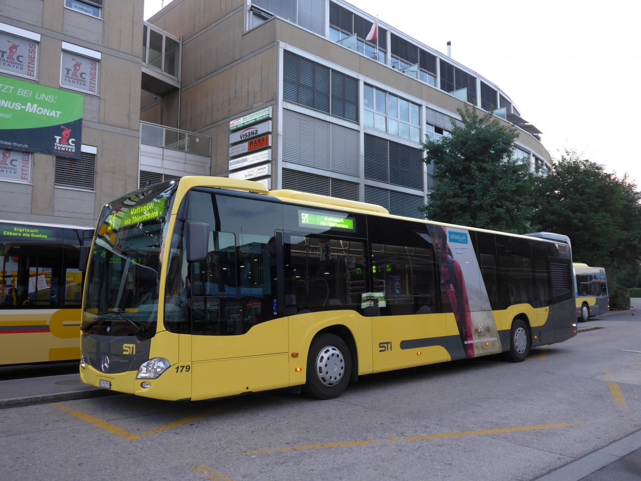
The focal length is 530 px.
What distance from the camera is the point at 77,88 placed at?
62.2ft

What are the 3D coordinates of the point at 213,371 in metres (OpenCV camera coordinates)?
(-1.29, 1.58, 6.41)

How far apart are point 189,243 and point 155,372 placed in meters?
1.52

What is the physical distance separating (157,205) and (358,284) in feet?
11.1

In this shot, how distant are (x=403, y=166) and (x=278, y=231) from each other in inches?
799

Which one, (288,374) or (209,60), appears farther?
(209,60)

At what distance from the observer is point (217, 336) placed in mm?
6465

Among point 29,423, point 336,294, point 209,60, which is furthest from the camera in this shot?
point 209,60

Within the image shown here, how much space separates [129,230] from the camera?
689cm

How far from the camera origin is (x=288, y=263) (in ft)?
24.4

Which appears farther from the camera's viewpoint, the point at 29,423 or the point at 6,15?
the point at 6,15

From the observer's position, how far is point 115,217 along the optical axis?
7.28 meters

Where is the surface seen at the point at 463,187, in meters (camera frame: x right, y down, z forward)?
(6.01, -2.23, 22.25)

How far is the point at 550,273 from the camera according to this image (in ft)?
43.8

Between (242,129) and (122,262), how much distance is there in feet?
52.3

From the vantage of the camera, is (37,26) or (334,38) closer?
(37,26)

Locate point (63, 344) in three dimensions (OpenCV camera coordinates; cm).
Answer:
(-485, 196, 1002)

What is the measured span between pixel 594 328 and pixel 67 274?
2045 centimetres

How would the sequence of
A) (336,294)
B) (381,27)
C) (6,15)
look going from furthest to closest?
(381,27) > (6,15) > (336,294)

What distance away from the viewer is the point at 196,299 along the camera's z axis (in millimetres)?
6312

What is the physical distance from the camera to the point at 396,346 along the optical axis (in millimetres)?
8898

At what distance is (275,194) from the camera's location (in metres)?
7.72

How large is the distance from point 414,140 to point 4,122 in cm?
1840
